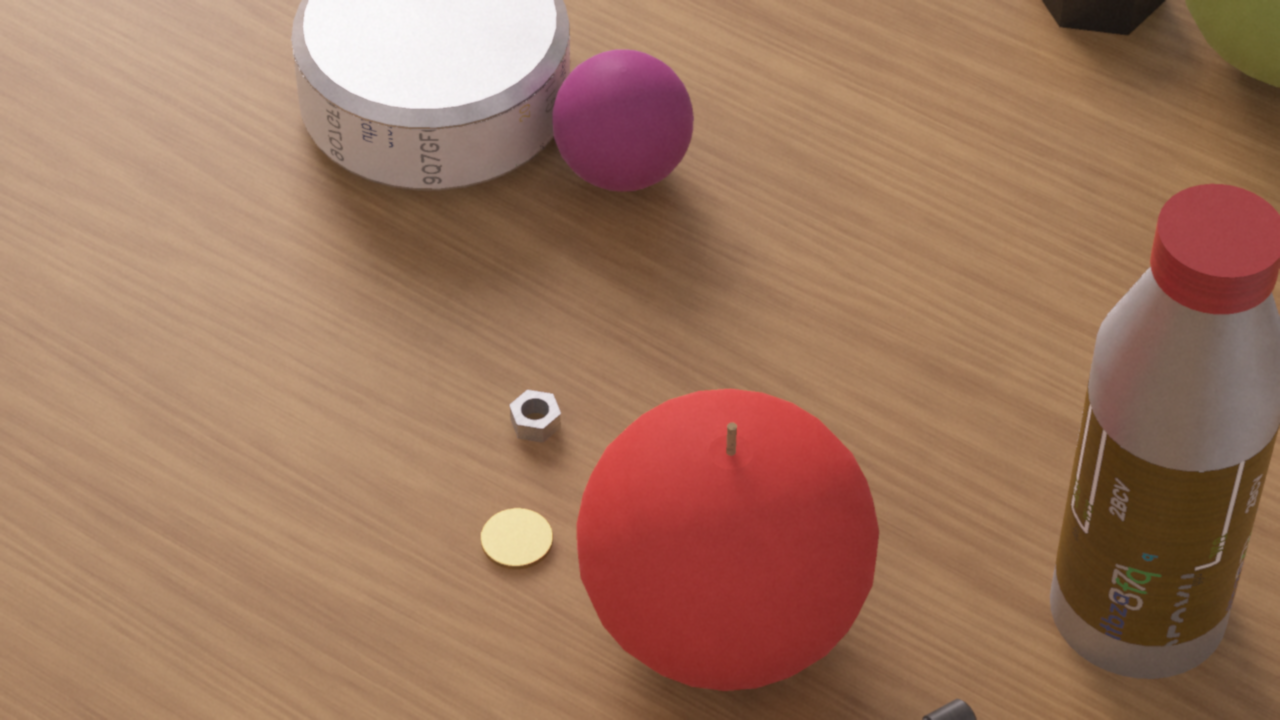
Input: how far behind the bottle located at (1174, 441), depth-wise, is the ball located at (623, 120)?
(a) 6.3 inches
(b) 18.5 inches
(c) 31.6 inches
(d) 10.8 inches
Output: a
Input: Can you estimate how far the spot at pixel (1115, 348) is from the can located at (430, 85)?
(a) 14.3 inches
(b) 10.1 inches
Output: b
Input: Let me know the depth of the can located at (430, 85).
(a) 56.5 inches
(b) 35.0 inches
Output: b
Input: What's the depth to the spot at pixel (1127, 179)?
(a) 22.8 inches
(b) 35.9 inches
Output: b
